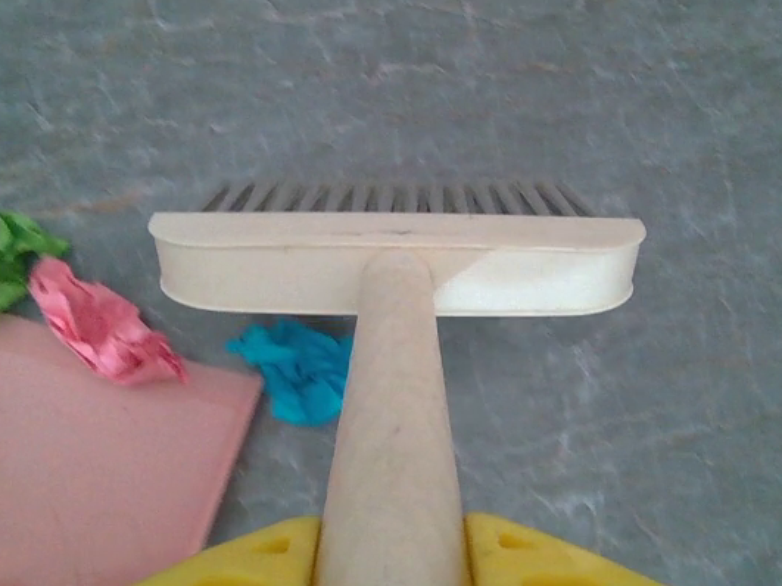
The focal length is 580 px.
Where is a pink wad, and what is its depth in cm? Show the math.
Pixel: (93, 321)
Edge pixels: (37, 266), (157, 379)
Apparent span = √((157 − 37)² + (379 − 266)²) = 165 px
Actual span ≈ 7.3 cm
Depth = focal length × actual span / apparent span = 580 × 7.3 / 165 = 25.7 cm
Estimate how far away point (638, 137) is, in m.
0.319
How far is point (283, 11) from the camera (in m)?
0.313
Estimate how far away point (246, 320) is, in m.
0.277
